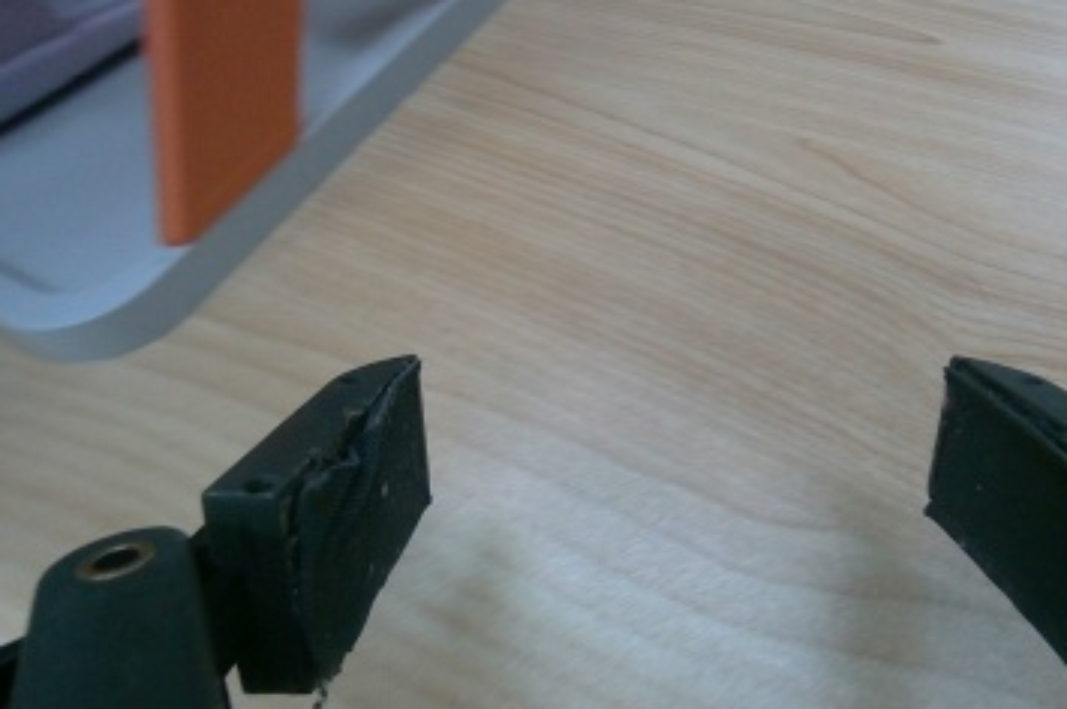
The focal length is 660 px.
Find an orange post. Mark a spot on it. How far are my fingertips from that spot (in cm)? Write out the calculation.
Where the fingertips would meet: at (675, 386), depth ≈ 11.2 cm
Orange post: at (223, 31), depth ≈ 13.0 cm
Forward = object depth - fingertip depth = 13.0 - 11.2 = 1.8 cm
Right of the fingertips ≈ -8.9 cm
Down from the fingertips ≈ -7.0 cm
Total distance = √(forward² + right² + down²) = √(1.8² + (-8.9)² + (-7.0)²) = 11.5 cm
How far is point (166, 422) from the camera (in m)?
0.131
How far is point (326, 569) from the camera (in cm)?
6.6
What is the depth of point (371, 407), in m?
0.078
